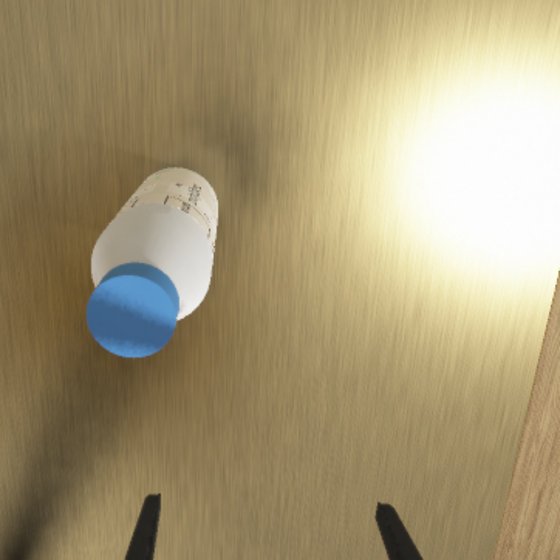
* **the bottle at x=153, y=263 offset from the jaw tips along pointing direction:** 78 mm
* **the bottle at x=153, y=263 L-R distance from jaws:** Left by 36 mm
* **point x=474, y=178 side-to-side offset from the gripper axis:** Right by 131 mm
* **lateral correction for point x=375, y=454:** Right
